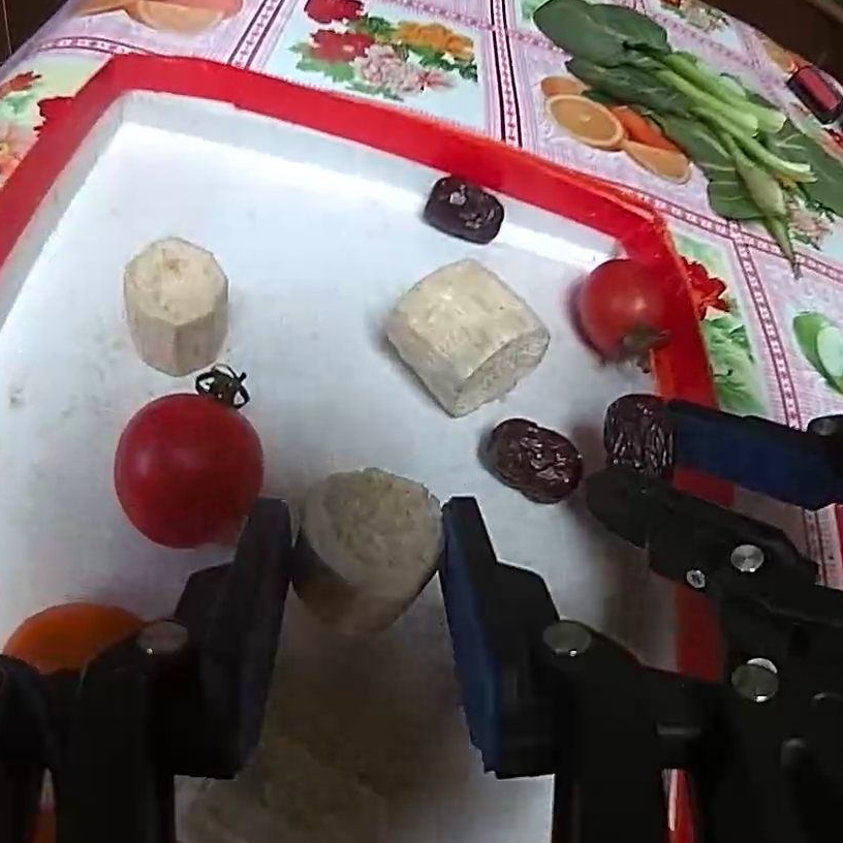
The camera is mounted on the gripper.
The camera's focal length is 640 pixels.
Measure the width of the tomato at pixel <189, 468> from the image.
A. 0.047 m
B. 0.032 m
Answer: B. 0.032 m
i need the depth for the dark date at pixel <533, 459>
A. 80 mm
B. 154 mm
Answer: B. 154 mm
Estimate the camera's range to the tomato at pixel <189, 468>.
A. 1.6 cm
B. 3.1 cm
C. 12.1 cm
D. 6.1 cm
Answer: C. 12.1 cm
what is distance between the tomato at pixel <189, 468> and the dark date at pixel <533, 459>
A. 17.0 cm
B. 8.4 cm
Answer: B. 8.4 cm
